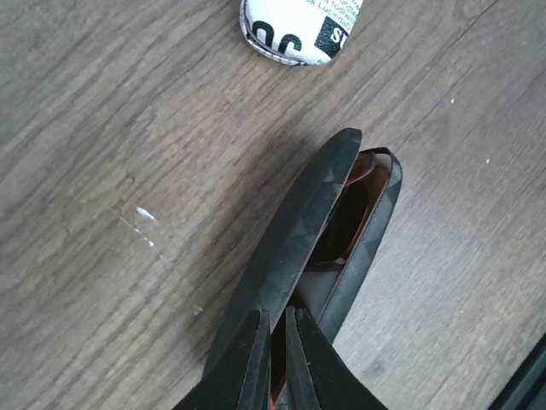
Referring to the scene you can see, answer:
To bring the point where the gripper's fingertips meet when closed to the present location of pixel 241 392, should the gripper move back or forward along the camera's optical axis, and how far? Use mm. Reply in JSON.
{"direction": "back", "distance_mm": 42}

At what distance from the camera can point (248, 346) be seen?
0.069 m

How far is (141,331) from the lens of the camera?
19.1cm

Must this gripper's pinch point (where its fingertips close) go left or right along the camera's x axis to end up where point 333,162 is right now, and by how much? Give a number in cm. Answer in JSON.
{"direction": "right", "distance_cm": 2.5}

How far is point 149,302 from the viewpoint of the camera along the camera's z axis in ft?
0.628

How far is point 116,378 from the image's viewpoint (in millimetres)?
188

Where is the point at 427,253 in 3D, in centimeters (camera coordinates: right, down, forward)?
(10.2, 3.0, 22.4)

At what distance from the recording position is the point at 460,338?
22.9 cm

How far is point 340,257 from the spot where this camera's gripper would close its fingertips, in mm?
68

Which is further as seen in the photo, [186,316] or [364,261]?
[186,316]

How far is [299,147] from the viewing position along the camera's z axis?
20.7cm

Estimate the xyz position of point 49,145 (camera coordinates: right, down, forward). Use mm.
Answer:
(-125, -34, 181)

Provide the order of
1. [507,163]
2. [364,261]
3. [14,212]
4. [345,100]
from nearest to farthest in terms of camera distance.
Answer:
[364,261]
[14,212]
[345,100]
[507,163]

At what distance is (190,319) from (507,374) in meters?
0.226

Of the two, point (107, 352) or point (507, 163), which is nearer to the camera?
point (107, 352)

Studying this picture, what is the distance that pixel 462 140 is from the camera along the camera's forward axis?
22.8 cm

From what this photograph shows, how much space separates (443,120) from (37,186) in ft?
0.827

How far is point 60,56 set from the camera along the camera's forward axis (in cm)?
18.2

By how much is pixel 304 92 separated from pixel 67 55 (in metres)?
0.135

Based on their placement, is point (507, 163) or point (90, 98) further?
point (507, 163)

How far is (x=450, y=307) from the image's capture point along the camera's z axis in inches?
8.97

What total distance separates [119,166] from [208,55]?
0.083m

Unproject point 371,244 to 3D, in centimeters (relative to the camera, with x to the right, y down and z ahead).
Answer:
(4.3, 1.7, 15.3)

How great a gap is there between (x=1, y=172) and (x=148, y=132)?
0.079 metres

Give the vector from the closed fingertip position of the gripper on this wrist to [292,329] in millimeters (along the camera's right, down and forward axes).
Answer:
(3, -6, -16)

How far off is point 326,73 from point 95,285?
0.611ft

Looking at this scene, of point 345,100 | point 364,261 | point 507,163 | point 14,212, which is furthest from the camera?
point 507,163
